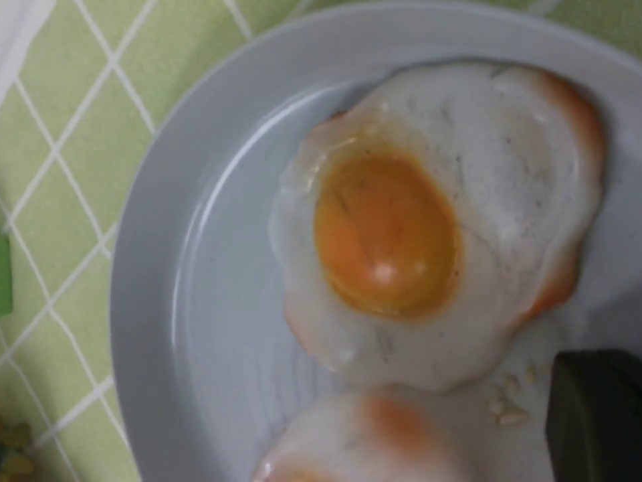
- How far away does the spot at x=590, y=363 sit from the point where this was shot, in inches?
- 3.9 in.
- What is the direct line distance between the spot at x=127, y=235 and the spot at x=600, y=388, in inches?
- I'd say 5.3 in.
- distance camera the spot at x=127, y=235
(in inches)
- Close to 7.0 in.
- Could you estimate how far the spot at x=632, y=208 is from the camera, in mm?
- Somewhere near 111 mm.
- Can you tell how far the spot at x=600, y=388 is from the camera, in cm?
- The depth is 9.3 cm.
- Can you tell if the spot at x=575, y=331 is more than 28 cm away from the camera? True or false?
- false
